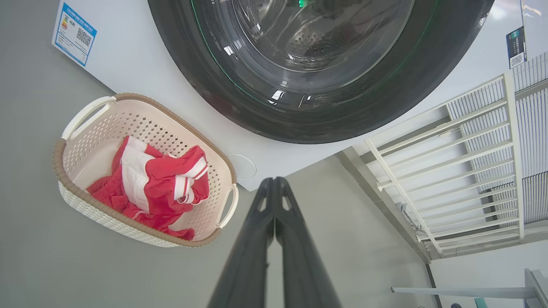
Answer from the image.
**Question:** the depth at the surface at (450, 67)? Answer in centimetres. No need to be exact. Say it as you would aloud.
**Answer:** twenty-nine centimetres

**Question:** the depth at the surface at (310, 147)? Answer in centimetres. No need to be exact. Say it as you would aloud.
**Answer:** fifty centimetres

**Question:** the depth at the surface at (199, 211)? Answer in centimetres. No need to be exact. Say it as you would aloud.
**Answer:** forty-five centimetres

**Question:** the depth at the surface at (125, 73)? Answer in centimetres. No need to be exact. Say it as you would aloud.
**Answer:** forty-three centimetres

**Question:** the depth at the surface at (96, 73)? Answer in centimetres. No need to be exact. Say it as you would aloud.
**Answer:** forty-four centimetres

